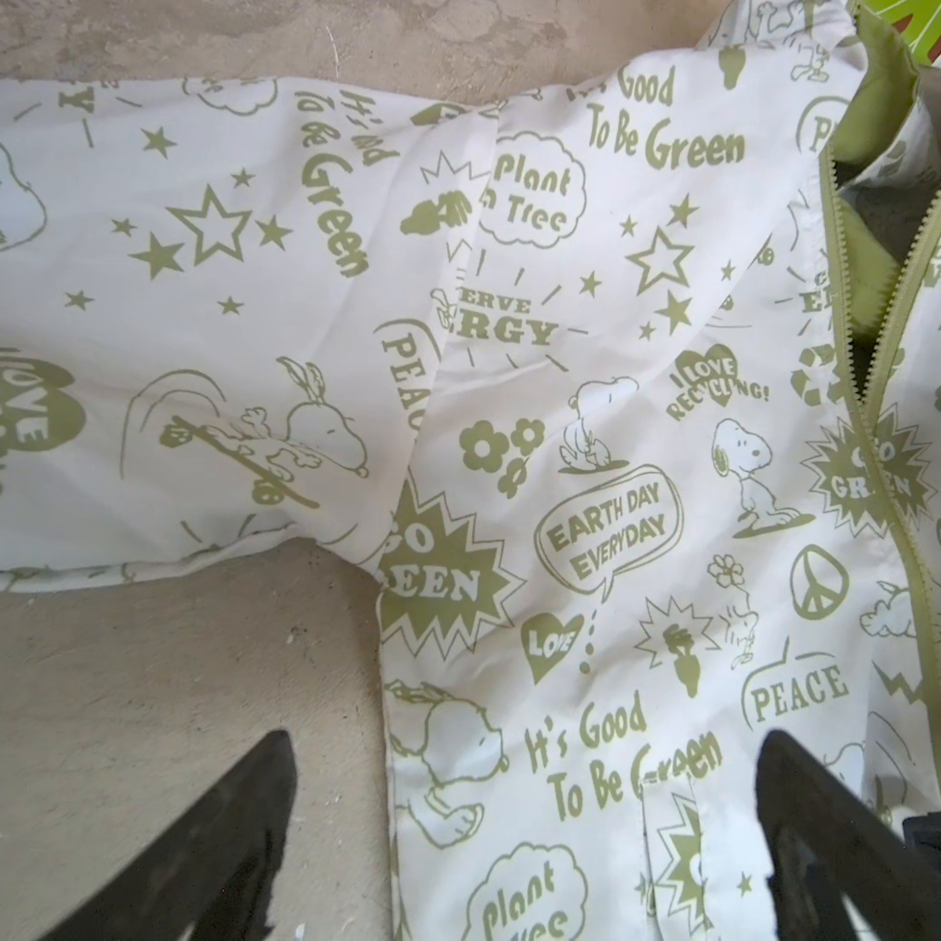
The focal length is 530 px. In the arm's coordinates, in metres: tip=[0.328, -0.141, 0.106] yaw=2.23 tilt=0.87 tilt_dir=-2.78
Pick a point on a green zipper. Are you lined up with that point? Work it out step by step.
Green zipper: at (888, 344)
Going straight down, the gripper lands at: (445, 725)
Offset right in the image ≈ 0.205 m
Offset up in the image ≈ 0.155 m
Image right, in the arm's axes = (cos(yaw), sin(yaw)) = (cos(2.23), sin(2.23)) = (-0.612, 0.790)
Image up, in the arm's axes = (-sin(yaw), cos(yaw)) = (-0.790, -0.612)
Move = offset right * image right + offset up * image up = 0.205 * (-0.612, 0.790) + 0.155 * (-0.790, -0.612) = (-0.248, 0.067) m
Target = tip + move = (0.328, -0.141) + (-0.248, 0.067) = (0.080, -0.074) m
Distance to move = sqrt((-0.248)^2 + 0.067^2) = 0.257 m
Lined up (within 0.02 m)? 0.257 >= 0.02, so no
